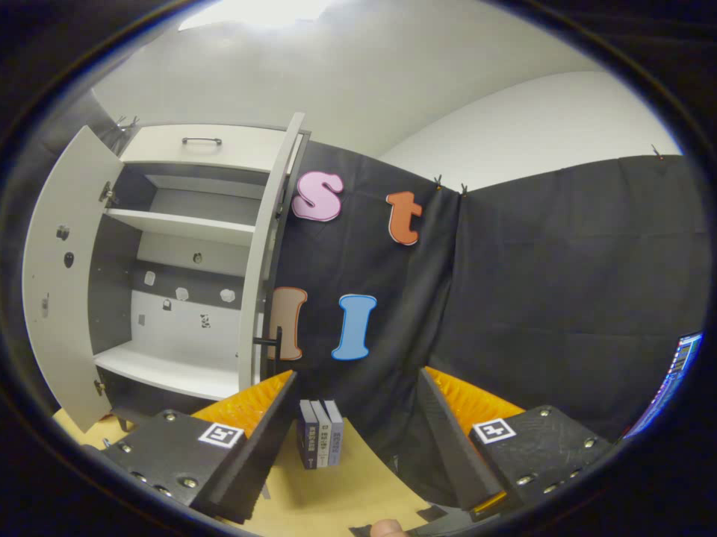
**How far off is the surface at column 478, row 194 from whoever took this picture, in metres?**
Roughly 1.031 m.

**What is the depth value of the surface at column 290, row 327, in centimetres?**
Roughly 81.7 cm.

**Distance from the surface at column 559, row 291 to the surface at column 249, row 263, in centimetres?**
Roughly 89.1 cm.

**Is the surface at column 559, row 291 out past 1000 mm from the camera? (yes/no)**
No.

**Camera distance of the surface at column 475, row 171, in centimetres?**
Roughly 116.6 cm.

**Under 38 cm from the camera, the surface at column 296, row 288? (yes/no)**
No.

